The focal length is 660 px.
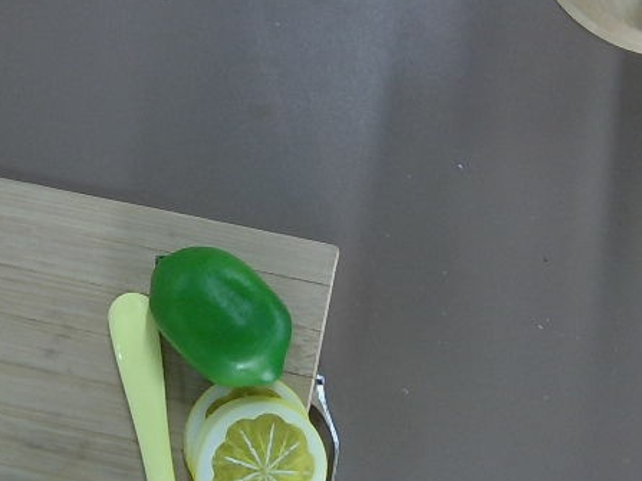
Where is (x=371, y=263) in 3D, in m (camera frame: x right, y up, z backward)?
(0.026, -0.012, -0.340)

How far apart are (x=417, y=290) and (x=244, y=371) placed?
0.11 m

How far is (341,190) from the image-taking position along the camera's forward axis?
0.34 meters

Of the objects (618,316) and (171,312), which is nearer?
(171,312)

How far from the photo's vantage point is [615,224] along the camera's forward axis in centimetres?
35.2

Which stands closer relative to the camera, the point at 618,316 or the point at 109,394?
the point at 109,394

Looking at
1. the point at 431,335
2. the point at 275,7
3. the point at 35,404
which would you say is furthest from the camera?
the point at 275,7

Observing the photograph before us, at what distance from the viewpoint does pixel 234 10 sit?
35.7 cm

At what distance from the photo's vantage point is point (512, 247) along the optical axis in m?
0.35

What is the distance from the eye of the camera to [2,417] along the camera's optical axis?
0.30 metres

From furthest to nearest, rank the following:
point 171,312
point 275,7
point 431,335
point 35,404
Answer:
point 275,7
point 431,335
point 35,404
point 171,312

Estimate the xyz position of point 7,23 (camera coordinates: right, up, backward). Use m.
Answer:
(-0.166, 0.115, -0.347)

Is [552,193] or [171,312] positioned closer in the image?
[171,312]

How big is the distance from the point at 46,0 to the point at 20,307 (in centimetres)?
16.6

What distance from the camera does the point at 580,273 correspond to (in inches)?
13.65

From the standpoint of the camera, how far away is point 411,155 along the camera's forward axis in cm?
35.1

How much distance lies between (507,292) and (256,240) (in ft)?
0.43

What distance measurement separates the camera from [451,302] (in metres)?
0.34

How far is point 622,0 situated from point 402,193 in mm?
157

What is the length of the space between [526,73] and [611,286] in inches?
4.73

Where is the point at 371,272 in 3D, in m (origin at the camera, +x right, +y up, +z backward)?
(0.025, -0.016, -0.339)

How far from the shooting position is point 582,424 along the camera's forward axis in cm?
33.5

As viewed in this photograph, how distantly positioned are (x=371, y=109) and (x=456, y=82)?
0.158ft
